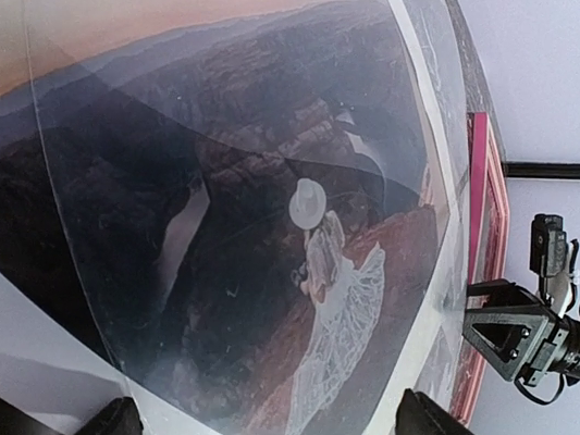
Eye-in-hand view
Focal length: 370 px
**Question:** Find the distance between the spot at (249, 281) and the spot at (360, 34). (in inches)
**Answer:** 5.8

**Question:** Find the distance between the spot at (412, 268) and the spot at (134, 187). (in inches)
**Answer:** 8.5

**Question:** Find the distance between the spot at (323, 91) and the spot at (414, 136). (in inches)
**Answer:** 4.6

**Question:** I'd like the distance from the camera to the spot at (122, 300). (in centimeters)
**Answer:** 9.1

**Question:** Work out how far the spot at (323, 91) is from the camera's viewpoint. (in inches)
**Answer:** 6.3

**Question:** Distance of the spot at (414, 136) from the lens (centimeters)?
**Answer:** 25.1

